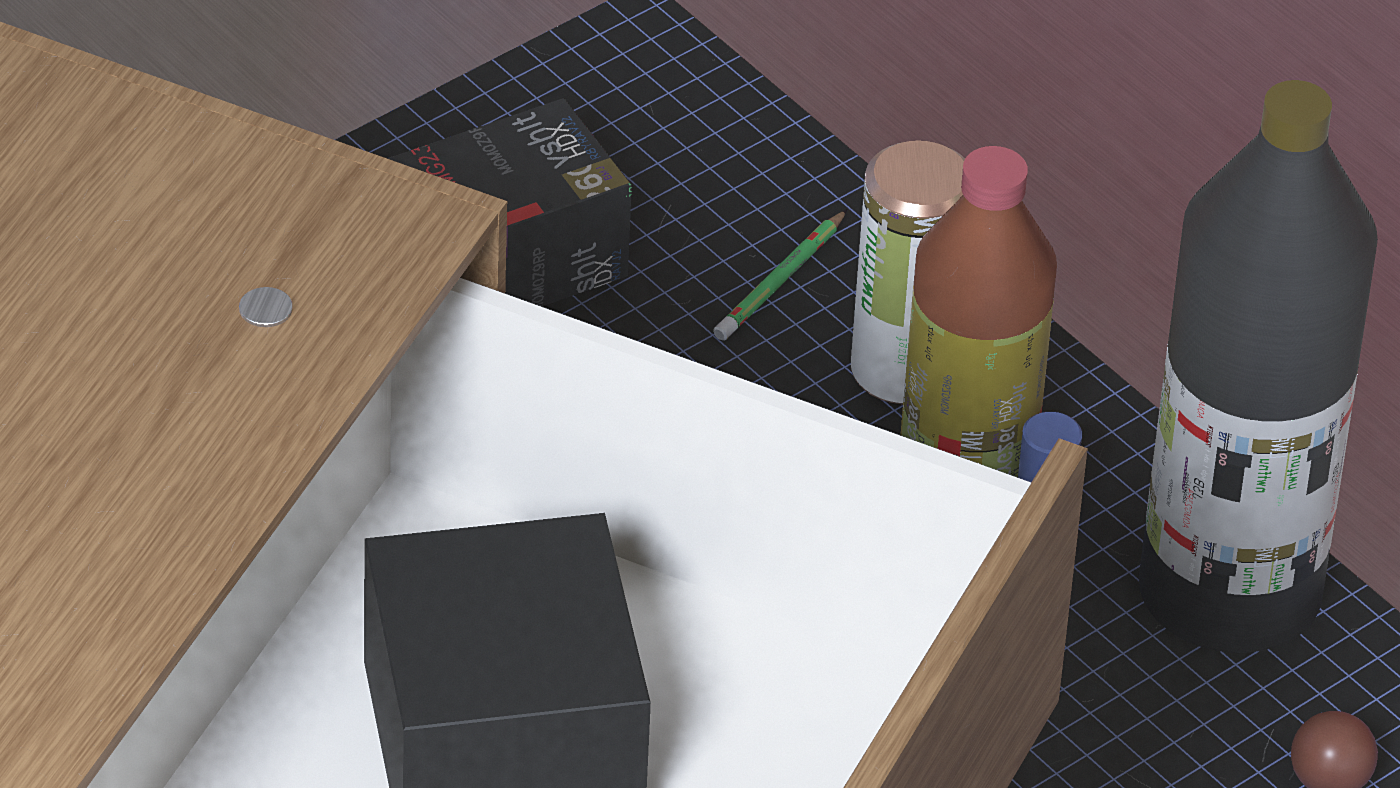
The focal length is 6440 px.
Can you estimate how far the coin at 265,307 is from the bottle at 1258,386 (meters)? 0.60 m
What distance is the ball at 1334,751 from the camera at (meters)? 2.95 m
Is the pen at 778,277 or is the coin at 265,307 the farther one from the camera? the pen
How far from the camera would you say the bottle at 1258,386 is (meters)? 2.91 m
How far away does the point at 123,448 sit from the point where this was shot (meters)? 2.44 m
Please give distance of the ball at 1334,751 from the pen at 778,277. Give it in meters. 0.42 m
